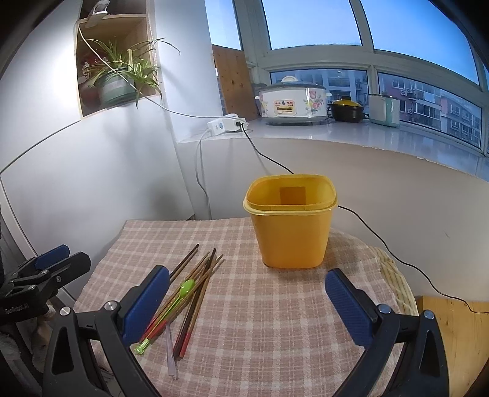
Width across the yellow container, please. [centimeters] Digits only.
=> 11.9
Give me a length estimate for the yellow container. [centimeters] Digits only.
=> 17.4
